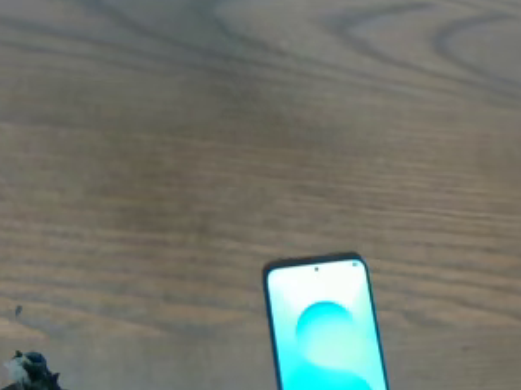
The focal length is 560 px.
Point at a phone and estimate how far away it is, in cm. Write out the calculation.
Position in the image: (327, 347)
Edges: (279, 387), (383, 371)
Span in the image = √((383 − 279)² + (387 − 371)²) = 105 px
Real span ≈ 7.2 cm
Distance = focal length × real span ÷ span in the image = 560 × 7.2 ÷ 105 = 38.4 cm
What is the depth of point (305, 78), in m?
0.441
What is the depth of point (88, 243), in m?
0.364
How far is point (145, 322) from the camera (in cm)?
36.0
